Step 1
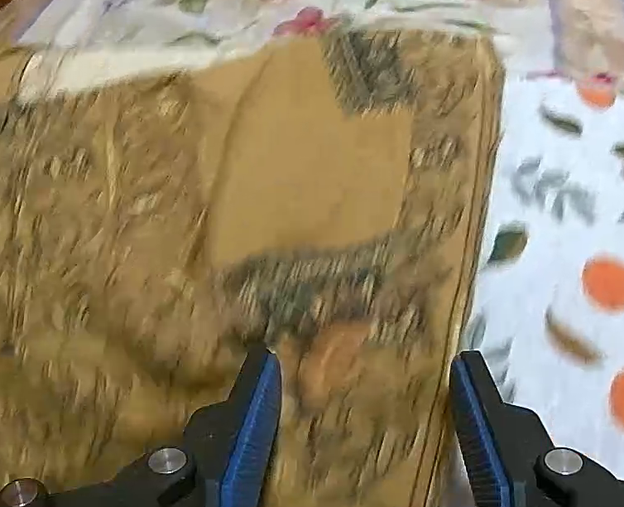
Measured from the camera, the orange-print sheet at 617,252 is 6 in away.
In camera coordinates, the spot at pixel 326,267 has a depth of 6 in.
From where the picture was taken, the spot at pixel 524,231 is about 6 in away.
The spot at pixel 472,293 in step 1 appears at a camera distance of 5 in.
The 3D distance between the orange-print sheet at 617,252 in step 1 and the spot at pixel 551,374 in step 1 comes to 2 in.
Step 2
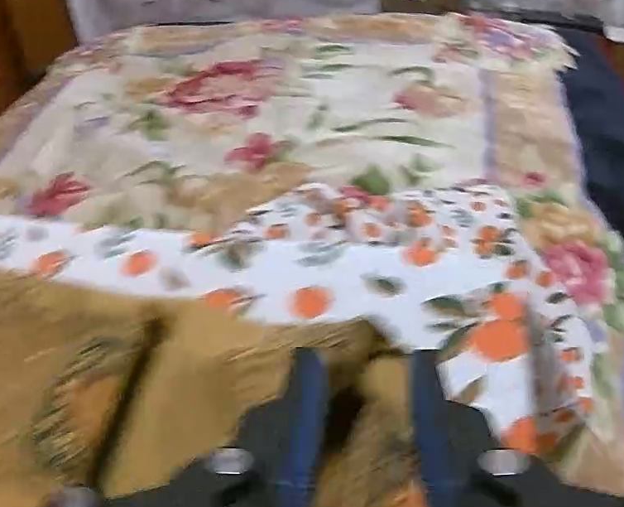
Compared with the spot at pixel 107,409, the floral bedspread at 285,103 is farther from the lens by 28 in.
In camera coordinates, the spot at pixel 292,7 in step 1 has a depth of 28 in.
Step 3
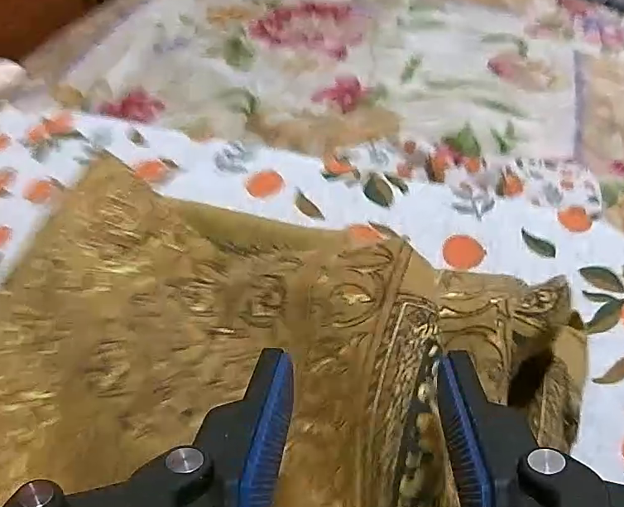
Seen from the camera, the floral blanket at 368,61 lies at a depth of 32 in.
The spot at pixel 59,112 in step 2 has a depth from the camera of 39 in.
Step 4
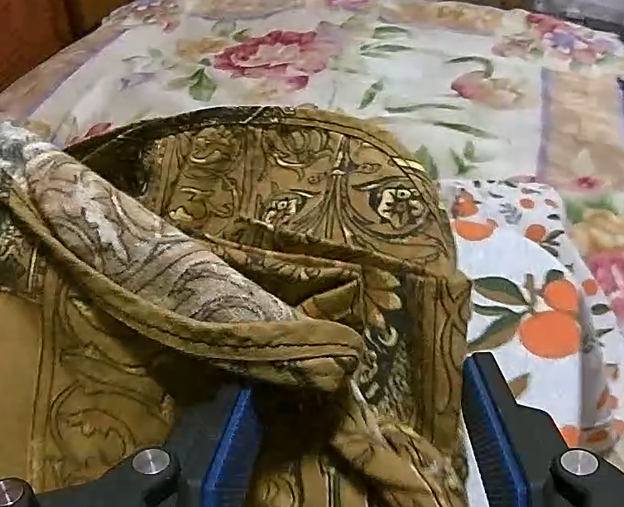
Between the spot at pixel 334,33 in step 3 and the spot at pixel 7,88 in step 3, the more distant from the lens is the spot at pixel 334,33 in step 3.
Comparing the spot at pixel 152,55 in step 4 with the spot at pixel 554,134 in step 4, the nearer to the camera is the spot at pixel 554,134 in step 4.
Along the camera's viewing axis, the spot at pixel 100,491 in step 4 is 3 in out.
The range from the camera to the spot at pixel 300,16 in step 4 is 45 in.
